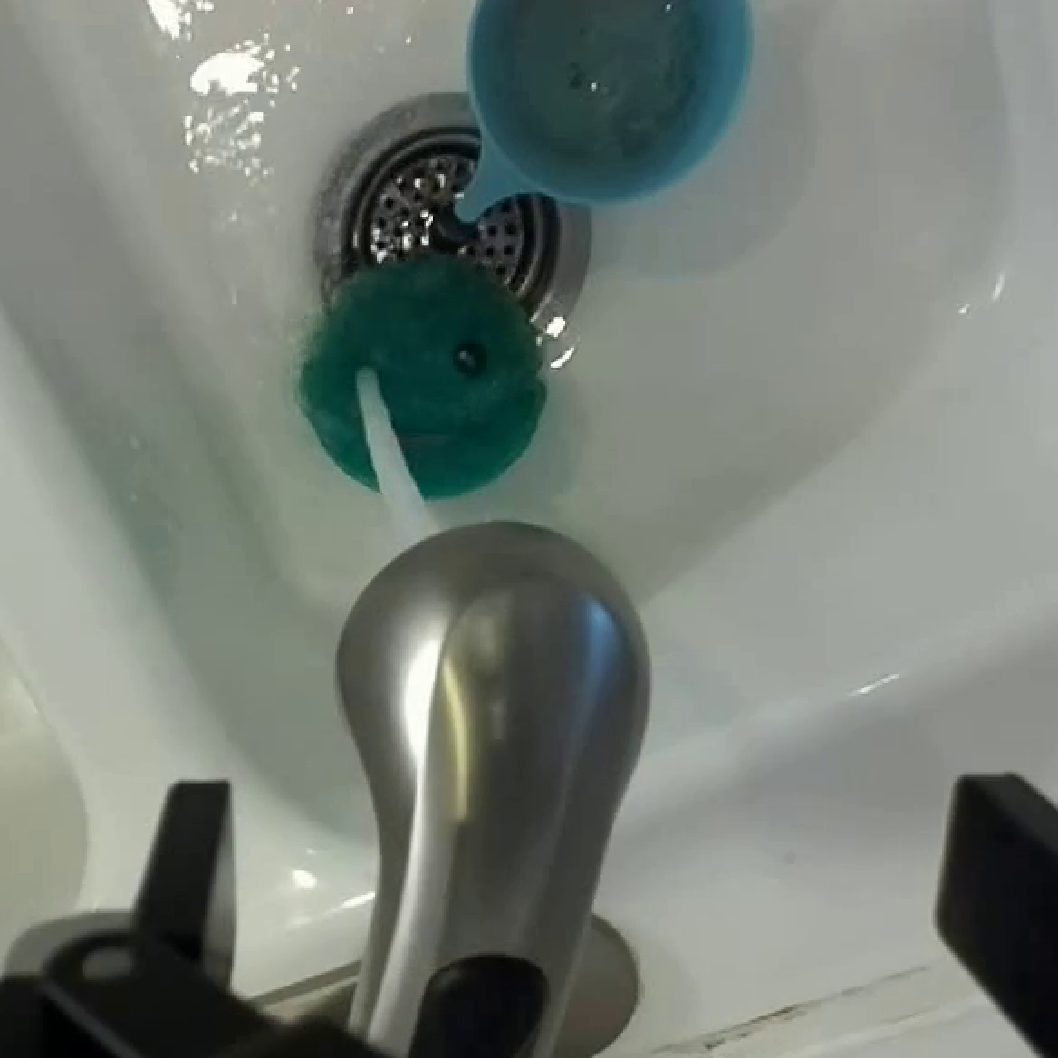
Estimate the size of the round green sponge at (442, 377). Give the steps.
Physical size: about 10.1 cm
Edges: (305, 348), (546, 400)
Apparent size = sqrt((546 - 305)^2 + (400 - 348)^2) = 247 px
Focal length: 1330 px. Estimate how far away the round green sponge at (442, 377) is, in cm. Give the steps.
Depth = focal length * physical size / apparent size = 1330 * 10.1 / 247 = 54.4 cm
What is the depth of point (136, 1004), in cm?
11.0
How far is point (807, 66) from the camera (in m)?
0.51
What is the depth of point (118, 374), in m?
0.48
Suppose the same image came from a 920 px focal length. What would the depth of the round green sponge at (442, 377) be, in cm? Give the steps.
Depth = focal length * physical size / apparent size = 920 * 10.1 / 247 = 37.6 cm
